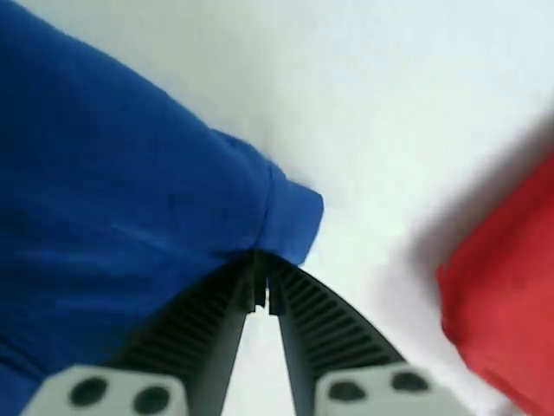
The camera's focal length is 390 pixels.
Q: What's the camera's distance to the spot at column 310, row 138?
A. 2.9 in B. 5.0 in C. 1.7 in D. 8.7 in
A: B.
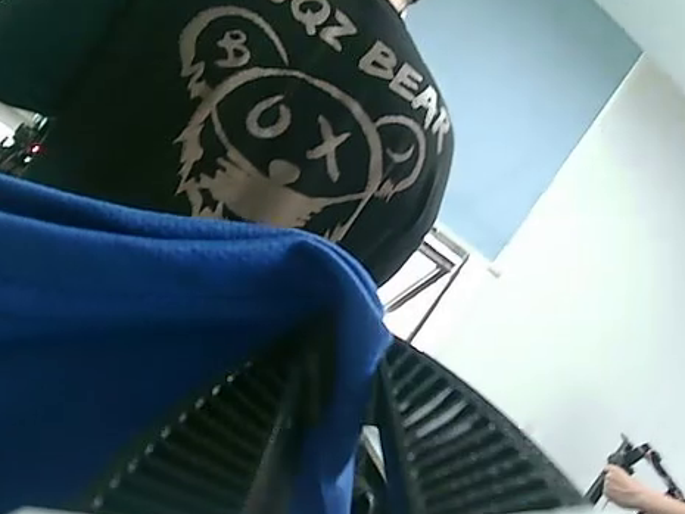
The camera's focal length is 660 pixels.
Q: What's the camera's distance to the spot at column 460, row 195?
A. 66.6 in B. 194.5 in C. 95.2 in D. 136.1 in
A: C.
